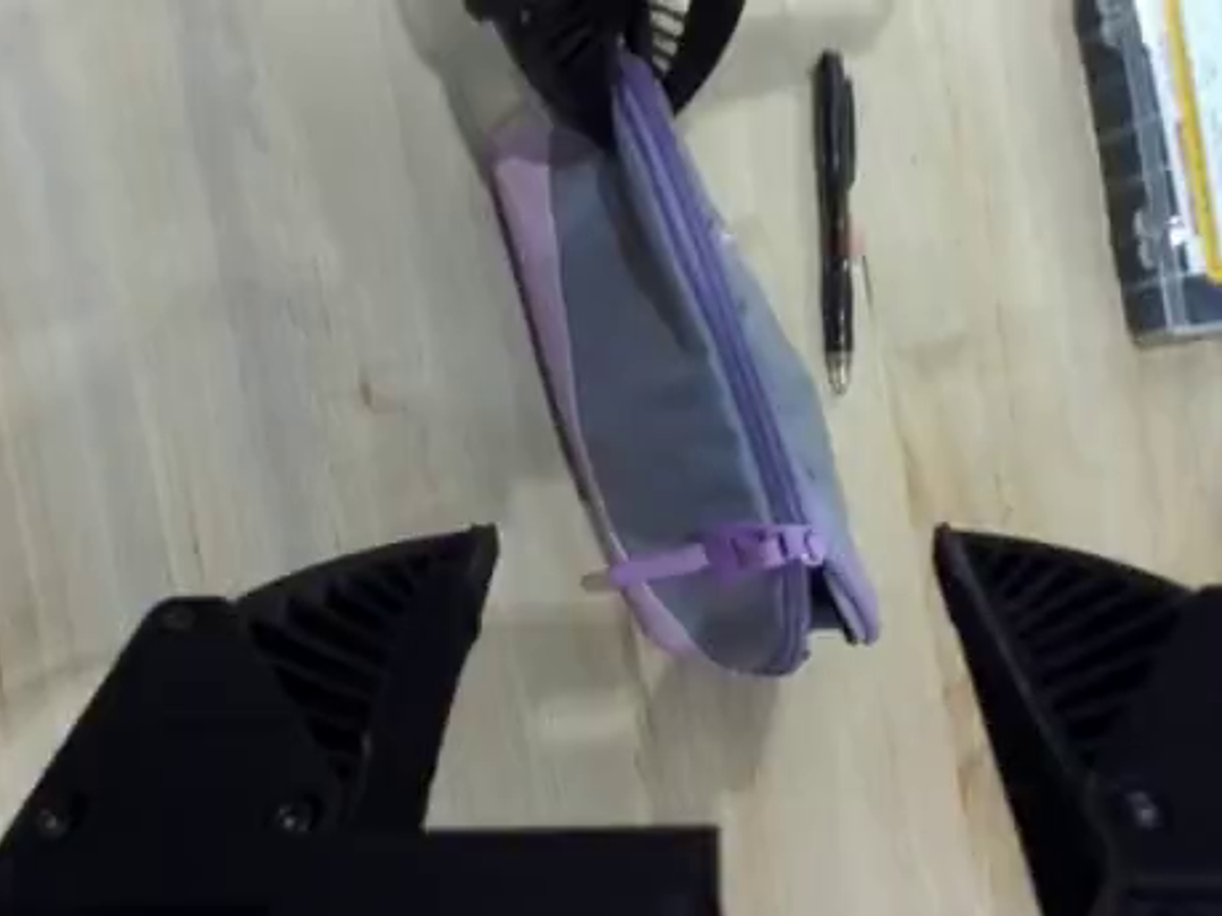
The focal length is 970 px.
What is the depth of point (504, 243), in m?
0.37
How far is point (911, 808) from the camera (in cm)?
41.7
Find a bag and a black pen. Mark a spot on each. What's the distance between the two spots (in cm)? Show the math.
Bag: at (680, 384), depth ≈ 30.1 cm
Black pen: at (834, 89), depth ≈ 40.7 cm
Offset in the image plane ≈ 14.6 cm
Depth offset = 40.7 - 30.1 = 10.6 cm
Straight-line distance = sqrt(offset in the image plane^2 + depth offset^2) = sqrt(14.6^2 + 10.6^2) = 18.0 cm
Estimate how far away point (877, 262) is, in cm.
42.2
